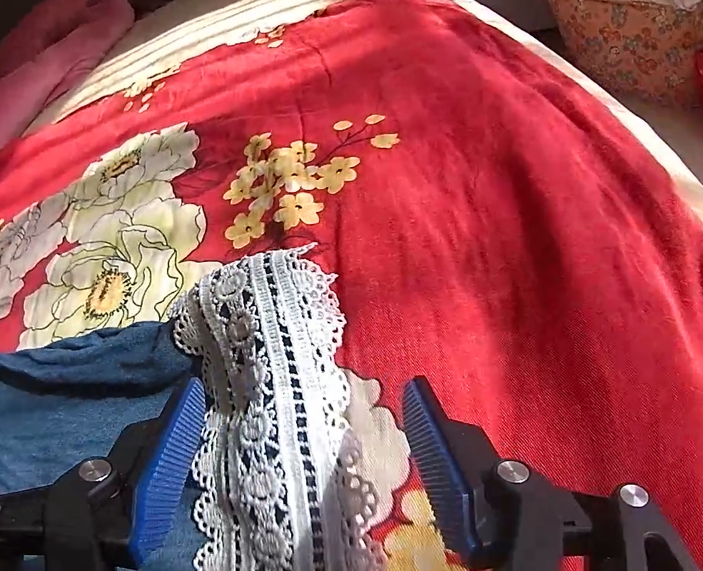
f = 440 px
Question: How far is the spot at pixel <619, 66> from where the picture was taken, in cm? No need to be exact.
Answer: 97 cm.

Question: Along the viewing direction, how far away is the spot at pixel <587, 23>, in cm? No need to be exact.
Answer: 95 cm.

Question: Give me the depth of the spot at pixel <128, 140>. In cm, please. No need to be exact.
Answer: 38 cm.

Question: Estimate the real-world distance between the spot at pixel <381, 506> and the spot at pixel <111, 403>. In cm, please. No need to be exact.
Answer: 13 cm.

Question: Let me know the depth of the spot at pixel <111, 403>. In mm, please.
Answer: 177 mm.

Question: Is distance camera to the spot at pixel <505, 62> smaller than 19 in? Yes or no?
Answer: Yes.

